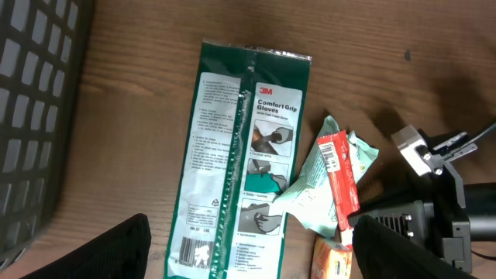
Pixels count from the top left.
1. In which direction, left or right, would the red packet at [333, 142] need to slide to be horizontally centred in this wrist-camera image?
Left
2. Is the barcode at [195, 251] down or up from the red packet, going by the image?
Down
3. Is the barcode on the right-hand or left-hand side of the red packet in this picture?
Left
